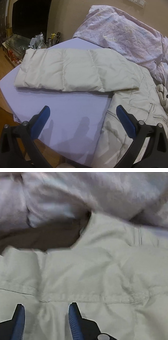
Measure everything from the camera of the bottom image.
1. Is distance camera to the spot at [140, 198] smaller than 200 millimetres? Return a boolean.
false
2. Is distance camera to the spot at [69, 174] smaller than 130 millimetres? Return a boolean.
false
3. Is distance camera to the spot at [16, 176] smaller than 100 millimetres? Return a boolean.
false
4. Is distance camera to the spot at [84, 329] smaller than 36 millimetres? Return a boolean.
false
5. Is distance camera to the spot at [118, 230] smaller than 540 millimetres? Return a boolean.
true
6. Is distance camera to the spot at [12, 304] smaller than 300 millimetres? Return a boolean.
true
